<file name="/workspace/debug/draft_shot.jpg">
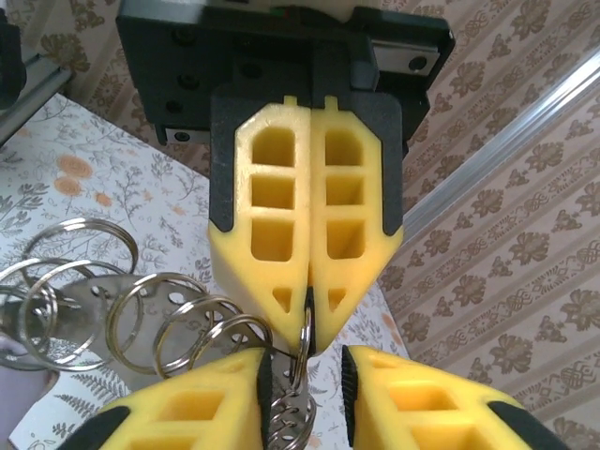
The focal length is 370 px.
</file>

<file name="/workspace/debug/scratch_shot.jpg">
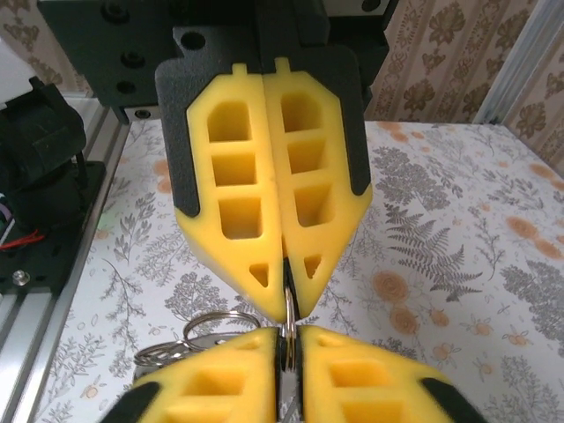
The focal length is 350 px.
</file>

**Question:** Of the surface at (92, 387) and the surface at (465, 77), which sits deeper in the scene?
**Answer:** The surface at (465, 77)

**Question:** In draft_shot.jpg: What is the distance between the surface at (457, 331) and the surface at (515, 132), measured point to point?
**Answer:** 429 millimetres

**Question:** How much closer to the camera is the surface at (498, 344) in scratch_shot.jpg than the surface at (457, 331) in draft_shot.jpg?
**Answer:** 362 millimetres

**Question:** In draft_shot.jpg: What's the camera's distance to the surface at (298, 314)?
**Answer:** 89 millimetres

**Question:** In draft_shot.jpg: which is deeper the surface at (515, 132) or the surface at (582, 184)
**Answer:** The surface at (515, 132)

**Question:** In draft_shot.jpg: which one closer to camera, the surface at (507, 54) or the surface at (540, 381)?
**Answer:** The surface at (540, 381)

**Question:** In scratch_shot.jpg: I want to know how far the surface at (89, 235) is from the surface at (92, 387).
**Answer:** 170 millimetres

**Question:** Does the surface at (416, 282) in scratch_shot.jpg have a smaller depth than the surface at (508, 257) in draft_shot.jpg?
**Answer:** Yes

